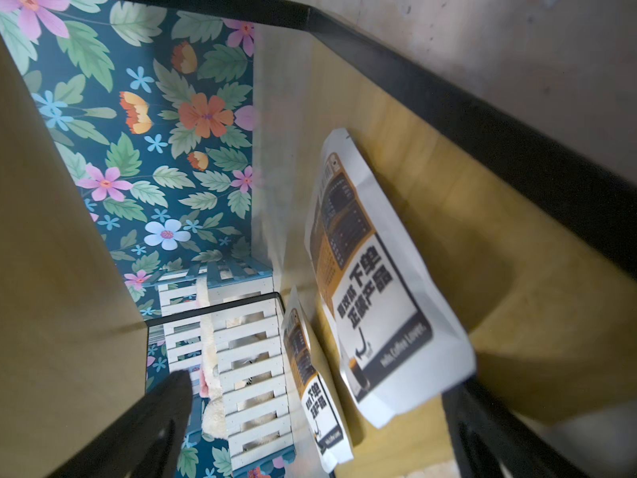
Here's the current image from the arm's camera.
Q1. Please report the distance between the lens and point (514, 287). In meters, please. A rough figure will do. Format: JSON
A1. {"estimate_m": 0.08}

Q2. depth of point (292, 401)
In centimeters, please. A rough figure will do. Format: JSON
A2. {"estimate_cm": 42}

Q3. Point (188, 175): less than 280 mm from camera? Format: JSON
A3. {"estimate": false}

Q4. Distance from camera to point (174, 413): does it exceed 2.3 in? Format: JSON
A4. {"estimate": true}

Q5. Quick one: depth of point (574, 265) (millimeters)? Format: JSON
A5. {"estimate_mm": 65}

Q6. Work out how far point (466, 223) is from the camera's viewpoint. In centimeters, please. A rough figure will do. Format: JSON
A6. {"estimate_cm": 9}

